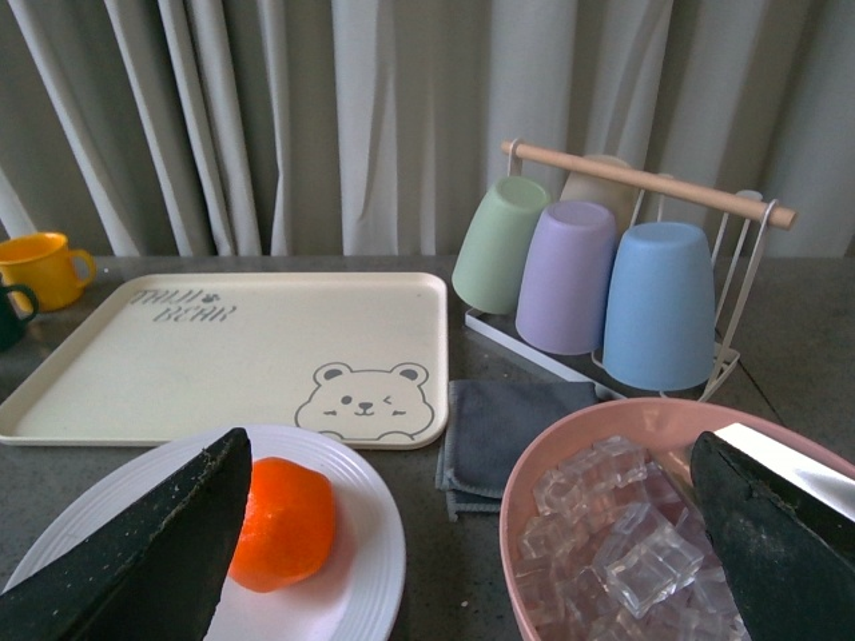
Forward gap along the approach axis between gripper tips and the bear-print serving tray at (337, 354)?
A. 35.8 centimetres
B. 121.7 centimetres
C. 66.0 centimetres
A
Approach-axis distance from fingertips to the orange, please.
A. 11.9 centimetres
B. 5.4 centimetres
A
From the jaws, how far left or right is the orange?
A. left 8.3 centimetres
B. right 8.3 centimetres
A
What forward distance along the gripper's pointing direction separates the fingertips from the grey cloth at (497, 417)?
A. 41.6 centimetres
B. 25.7 centimetres
C. 67.4 centimetres
D. 15.9 centimetres
B
What's the sideways correction so the jaws line up with the plate at (349, 601)?
A. left 5.2 centimetres
B. right 5.2 centimetres
A
